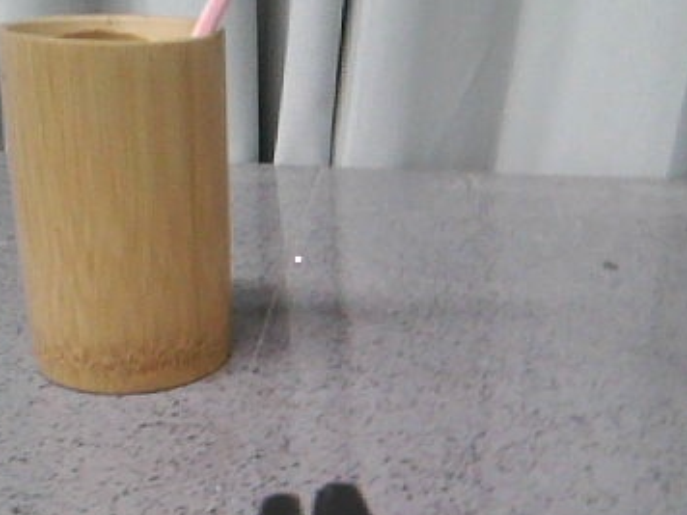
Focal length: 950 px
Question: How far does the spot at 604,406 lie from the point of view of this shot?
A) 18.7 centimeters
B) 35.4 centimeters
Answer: B

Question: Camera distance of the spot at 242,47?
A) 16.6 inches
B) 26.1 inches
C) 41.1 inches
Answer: B

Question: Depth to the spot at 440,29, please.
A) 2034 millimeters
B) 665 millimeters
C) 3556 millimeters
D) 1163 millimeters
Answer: B

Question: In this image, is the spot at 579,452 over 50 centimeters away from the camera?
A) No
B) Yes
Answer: A

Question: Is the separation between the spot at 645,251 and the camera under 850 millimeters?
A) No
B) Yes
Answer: B

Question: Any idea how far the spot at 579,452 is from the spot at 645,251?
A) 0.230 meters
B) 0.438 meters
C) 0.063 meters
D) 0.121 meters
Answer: A

